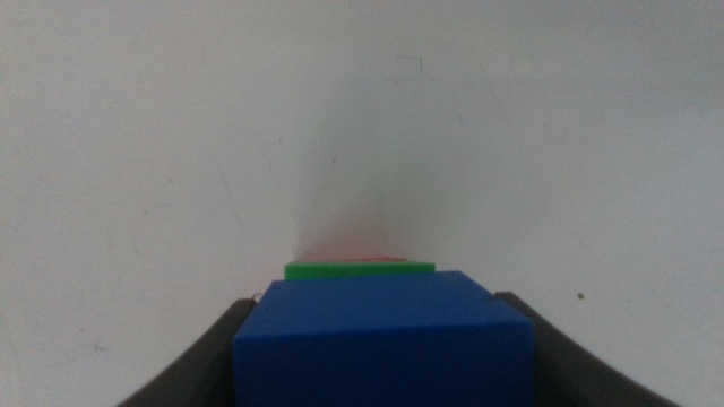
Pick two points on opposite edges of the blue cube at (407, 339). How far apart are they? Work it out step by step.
True size ≈ 5.5 cm
Edges: (233, 339), (533, 339)
Apparent size = 533 − 233 = 300 px
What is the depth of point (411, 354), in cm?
10.8
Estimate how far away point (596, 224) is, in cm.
28.0
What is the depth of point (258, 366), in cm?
9.9
